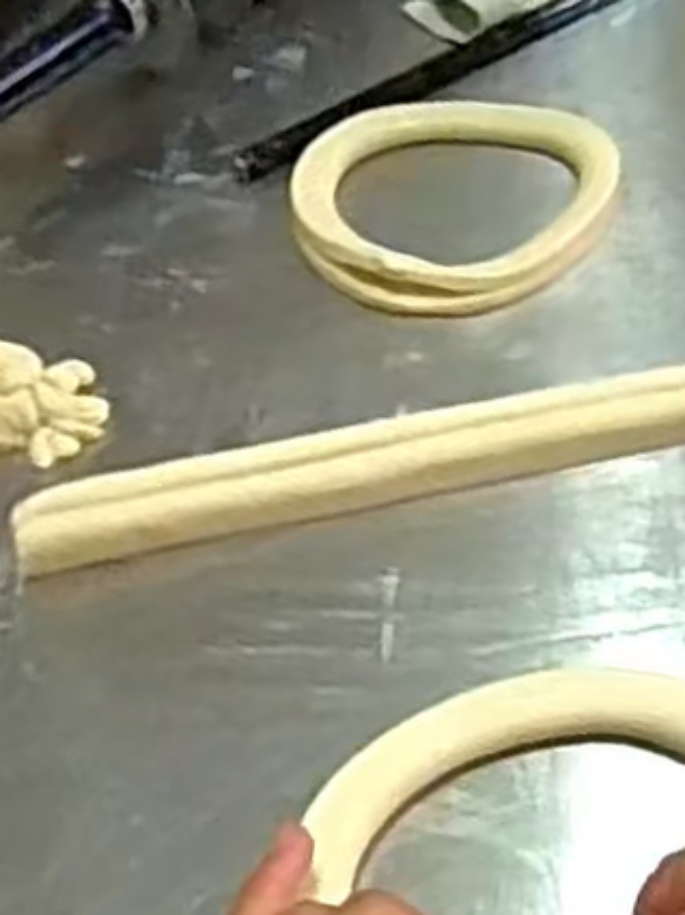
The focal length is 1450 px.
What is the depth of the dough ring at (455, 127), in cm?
68.4
